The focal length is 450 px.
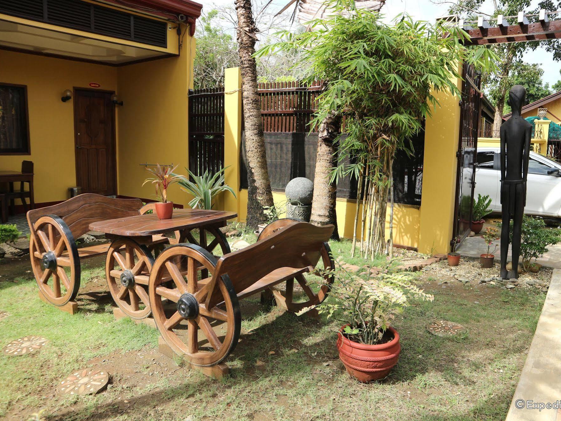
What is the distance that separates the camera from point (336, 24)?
5.13m

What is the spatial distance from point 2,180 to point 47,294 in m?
3.96

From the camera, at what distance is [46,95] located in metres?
8.77

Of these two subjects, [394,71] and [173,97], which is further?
[173,97]

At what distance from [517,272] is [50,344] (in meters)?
4.92

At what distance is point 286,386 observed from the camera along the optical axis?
2947mm

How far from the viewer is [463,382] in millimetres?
2991

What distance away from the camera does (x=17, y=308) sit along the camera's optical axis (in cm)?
420

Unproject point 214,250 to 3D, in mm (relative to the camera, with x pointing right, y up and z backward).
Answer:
(-934, -563, -6378)

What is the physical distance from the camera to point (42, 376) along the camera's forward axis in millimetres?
3029

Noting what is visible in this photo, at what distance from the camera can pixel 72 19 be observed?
21.8 feet

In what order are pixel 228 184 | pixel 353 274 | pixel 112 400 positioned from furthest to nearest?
pixel 228 184
pixel 353 274
pixel 112 400

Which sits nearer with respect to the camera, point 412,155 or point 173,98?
point 412,155

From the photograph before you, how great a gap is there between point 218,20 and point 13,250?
16.4 metres

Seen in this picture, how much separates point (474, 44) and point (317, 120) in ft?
7.09

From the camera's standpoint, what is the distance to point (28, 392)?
2.85 m

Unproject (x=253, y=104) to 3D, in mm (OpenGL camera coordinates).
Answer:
(-437, 1706, -7197)

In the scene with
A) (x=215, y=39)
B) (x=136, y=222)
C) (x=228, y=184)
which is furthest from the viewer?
(x=215, y=39)

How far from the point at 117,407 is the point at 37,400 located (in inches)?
20.2

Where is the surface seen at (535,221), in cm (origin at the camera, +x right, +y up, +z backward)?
(317, -13, -549)

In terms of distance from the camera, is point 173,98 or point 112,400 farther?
point 173,98

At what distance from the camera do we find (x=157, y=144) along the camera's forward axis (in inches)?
356

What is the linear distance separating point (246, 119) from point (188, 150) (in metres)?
1.79
